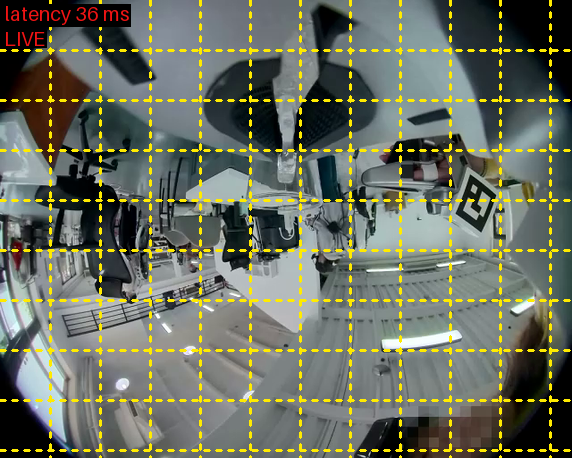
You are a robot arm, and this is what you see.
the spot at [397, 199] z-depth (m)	3.73
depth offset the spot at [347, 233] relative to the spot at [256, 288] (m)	-2.51
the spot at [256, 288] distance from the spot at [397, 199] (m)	5.46
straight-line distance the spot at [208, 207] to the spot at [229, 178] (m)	0.81
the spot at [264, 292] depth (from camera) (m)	3.74
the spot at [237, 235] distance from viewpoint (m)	1.65
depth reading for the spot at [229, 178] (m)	0.53
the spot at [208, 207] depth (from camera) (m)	1.18
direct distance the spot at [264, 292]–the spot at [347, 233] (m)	3.25
